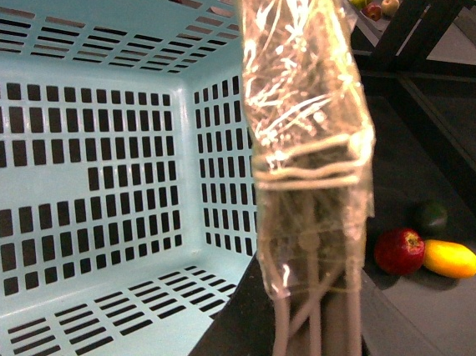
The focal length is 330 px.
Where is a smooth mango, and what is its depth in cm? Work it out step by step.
Pixel: (449, 259)
Edges: (448, 276), (453, 242)
Size in the image = √((453 − 448)² + (276 − 242)²) = 34 px
True size ≈ 6.2 cm
Depth = focal length × true size ÷ size in the image = 330 × 6.2 ÷ 34 = 60.2 cm
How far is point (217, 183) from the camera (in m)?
0.34
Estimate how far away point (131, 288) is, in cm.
31.4
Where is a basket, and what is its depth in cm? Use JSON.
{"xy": [126, 209], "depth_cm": 32.9}
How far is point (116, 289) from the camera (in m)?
0.31
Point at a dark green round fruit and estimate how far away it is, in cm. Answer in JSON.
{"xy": [431, 216], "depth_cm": 66.0}
